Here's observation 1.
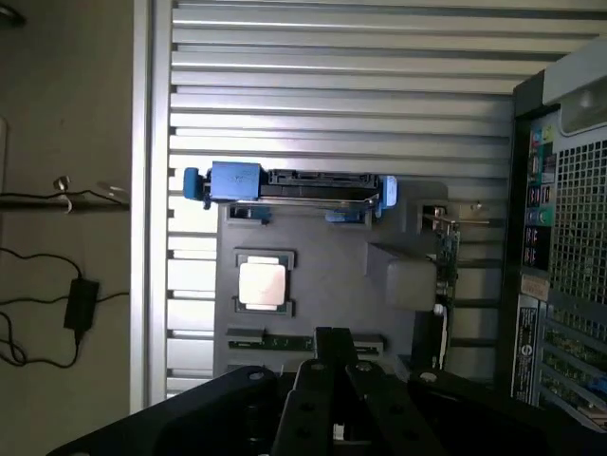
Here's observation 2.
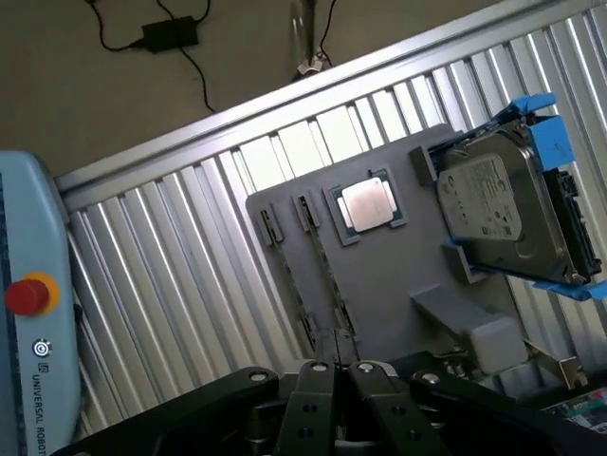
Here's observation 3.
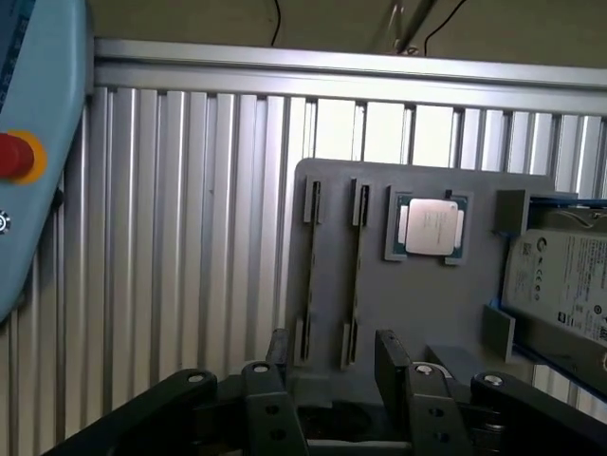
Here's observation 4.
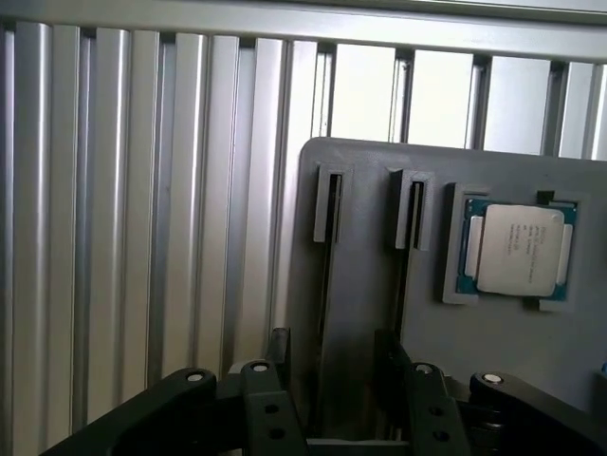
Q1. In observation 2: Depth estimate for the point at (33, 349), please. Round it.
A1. About 33 centimeters

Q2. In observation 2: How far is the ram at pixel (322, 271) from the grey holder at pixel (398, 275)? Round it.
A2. About 7 centimeters

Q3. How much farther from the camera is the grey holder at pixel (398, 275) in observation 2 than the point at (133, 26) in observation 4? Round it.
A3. 16 centimeters

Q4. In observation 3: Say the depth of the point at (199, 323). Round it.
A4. About 31 centimeters

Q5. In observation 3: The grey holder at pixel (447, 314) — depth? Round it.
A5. About 30 centimeters

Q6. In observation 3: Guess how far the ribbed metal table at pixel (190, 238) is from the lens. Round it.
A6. About 31 centimeters

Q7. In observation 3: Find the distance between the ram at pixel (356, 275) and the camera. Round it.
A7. About 29 centimeters

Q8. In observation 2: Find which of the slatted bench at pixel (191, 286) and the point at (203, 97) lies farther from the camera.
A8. The point at (203, 97)

